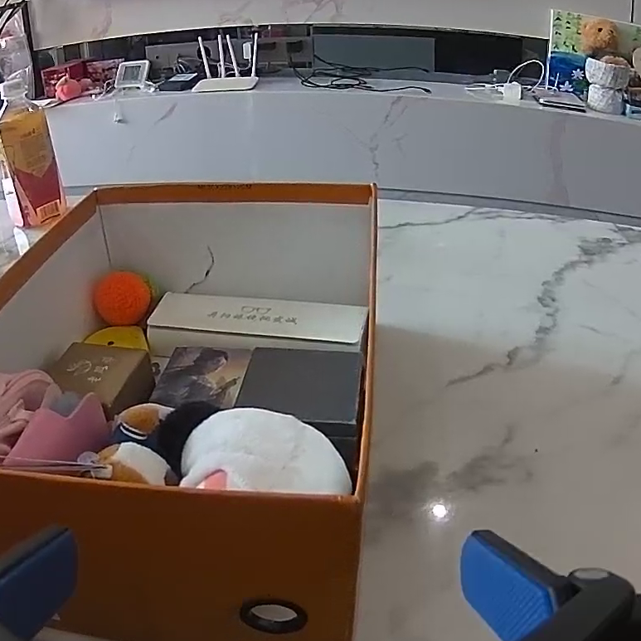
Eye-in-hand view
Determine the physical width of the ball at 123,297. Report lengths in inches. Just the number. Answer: 1.8
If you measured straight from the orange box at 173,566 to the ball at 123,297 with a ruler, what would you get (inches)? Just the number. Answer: 11.0
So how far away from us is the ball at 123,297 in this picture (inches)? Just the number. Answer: 18.0
